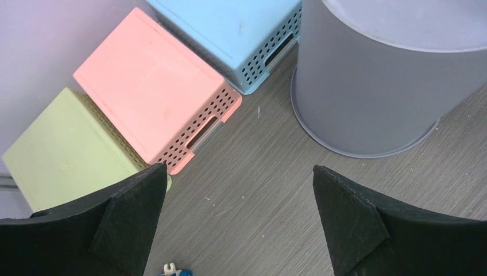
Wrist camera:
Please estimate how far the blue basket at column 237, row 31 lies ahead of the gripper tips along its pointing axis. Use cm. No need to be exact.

about 33 centimetres

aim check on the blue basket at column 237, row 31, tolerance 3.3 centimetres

nope

